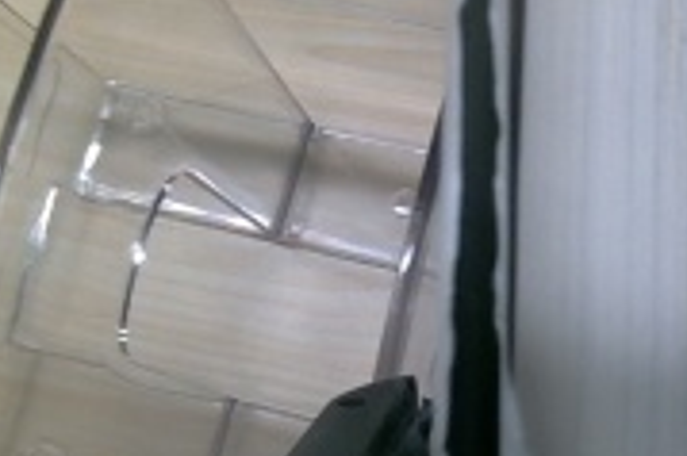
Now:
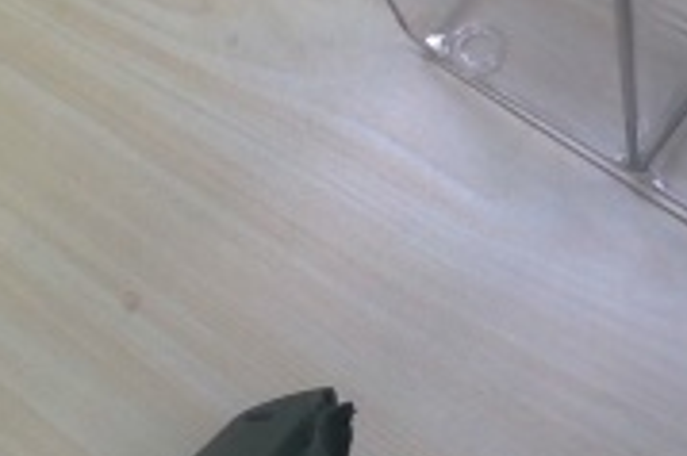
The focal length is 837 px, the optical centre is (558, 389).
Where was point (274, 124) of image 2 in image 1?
out of view
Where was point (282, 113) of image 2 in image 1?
out of view
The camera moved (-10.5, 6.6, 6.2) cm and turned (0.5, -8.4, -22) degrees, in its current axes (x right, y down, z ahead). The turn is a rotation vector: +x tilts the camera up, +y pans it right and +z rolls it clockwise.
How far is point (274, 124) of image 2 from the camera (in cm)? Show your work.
Match in image 1: out of view, so can't triangulate
Depth: about 24.6 cm
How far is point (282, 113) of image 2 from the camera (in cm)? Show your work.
Match in image 1: out of view, so can't triangulate
Depth: about 24.6 cm
